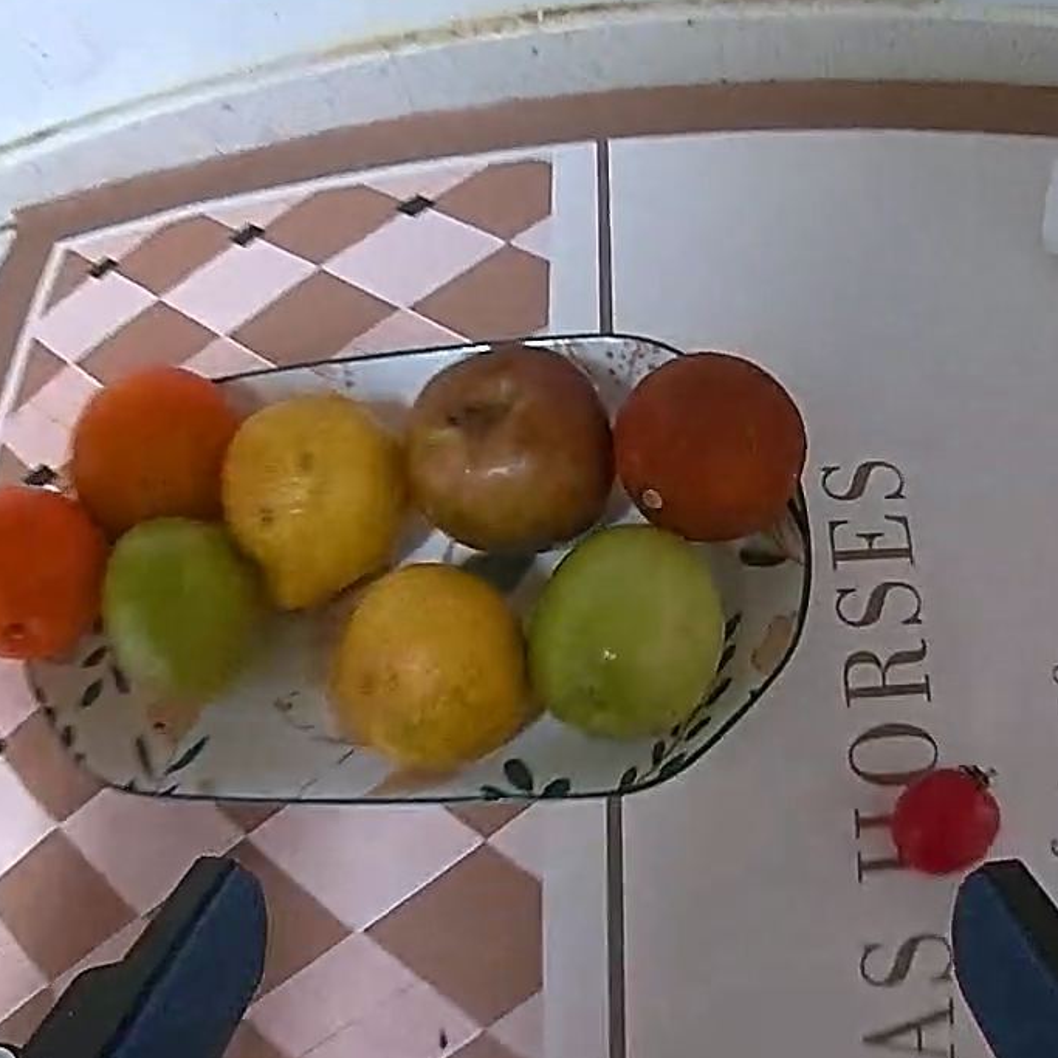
the brown fruit @ [504, 434] how wide
No need to be exact.
Answer:
6 cm
From the camera's point of view, is the small red fruit @ [942, 826] or the patterned oval plate @ [264, 742] farther away?
Answer:
the patterned oval plate
